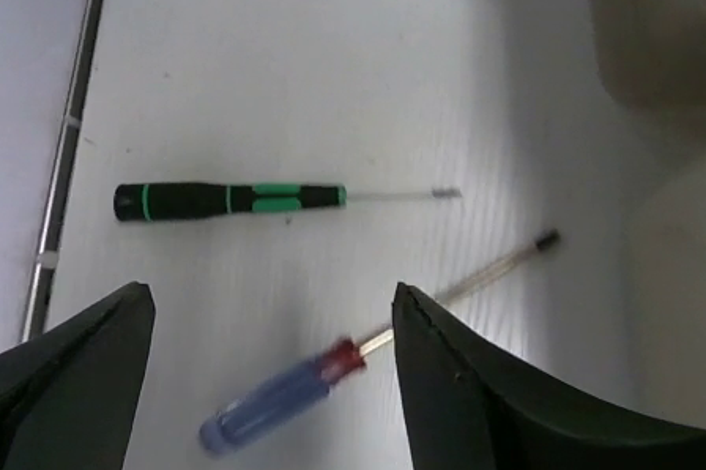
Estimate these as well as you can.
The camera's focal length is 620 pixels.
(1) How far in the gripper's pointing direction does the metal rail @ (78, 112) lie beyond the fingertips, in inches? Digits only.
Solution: 5.5
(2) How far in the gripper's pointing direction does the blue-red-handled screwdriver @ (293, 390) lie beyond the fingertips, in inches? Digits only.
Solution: 1.0
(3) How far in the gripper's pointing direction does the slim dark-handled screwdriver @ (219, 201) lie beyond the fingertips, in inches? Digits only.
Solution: 3.7
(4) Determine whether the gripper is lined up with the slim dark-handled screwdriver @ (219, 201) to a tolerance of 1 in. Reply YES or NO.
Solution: NO
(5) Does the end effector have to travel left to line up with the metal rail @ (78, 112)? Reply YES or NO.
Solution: YES
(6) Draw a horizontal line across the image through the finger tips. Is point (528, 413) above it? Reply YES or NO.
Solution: NO
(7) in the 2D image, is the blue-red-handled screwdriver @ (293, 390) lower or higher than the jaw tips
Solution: lower
